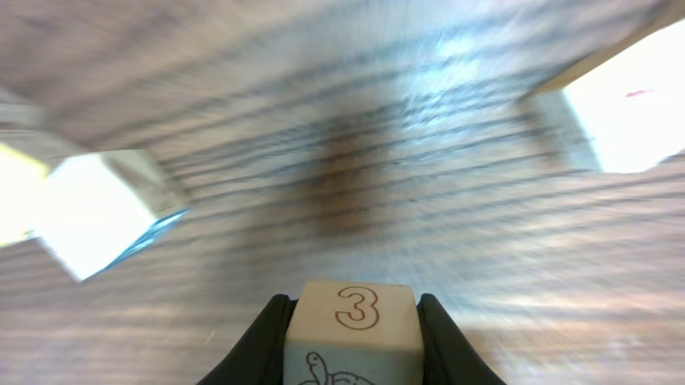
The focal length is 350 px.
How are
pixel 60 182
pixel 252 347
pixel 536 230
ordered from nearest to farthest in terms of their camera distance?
pixel 252 347 → pixel 60 182 → pixel 536 230

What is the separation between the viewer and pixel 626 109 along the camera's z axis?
96 millimetres

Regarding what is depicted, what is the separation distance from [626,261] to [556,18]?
9.5cm

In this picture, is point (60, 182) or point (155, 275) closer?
point (60, 182)

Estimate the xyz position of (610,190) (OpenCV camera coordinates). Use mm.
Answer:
(100, -1, 129)

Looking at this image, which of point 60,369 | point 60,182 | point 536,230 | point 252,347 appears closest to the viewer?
point 252,347

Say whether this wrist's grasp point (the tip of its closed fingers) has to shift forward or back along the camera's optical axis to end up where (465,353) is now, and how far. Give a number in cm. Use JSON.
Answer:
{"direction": "back", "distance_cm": 3.1}

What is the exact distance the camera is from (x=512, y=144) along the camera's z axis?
12.9cm

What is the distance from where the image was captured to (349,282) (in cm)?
9.4

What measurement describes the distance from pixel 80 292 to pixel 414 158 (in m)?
0.154

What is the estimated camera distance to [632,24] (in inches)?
4.69

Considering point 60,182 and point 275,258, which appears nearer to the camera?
point 60,182

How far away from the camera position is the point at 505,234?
13.5 cm

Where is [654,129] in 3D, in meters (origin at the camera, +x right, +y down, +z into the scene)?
(0.087, -0.018, 0.096)

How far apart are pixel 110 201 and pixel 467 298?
0.440 ft

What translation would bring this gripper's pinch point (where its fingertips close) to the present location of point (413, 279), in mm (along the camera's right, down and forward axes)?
(29, 1, 45)

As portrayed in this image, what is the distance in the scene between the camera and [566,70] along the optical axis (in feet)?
0.400

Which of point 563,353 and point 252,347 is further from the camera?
point 563,353

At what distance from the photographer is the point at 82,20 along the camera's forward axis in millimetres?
131

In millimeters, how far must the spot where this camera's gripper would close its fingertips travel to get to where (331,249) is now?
46

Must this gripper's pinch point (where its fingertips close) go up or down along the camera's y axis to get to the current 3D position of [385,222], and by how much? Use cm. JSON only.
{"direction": "up", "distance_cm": 2.2}

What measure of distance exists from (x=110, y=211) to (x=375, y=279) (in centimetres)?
9.7

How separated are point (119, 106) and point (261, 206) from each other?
68mm

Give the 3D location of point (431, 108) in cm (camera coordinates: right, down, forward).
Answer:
(3.3, -3.1, 12.9)

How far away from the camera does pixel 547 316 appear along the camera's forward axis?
0.457 ft

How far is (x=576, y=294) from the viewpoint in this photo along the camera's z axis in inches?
5.40
